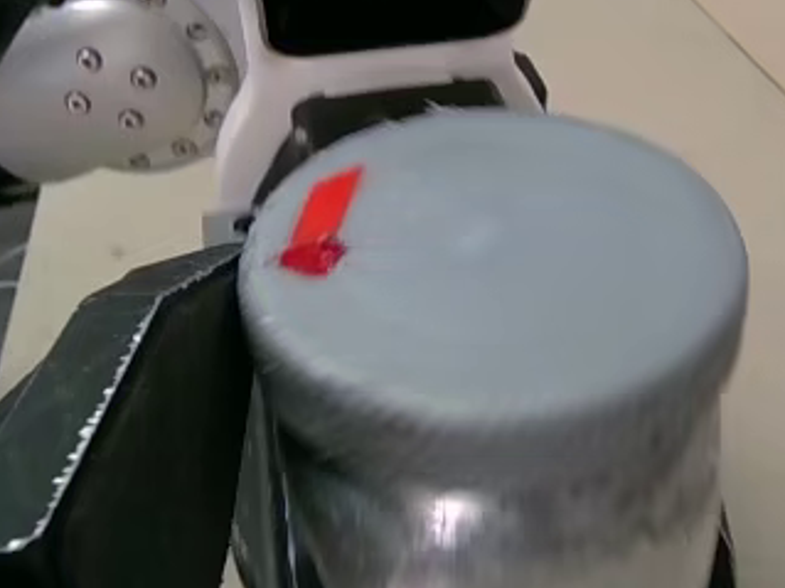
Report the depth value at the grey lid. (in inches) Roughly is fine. approximately 3 inches
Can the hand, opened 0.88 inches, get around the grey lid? no
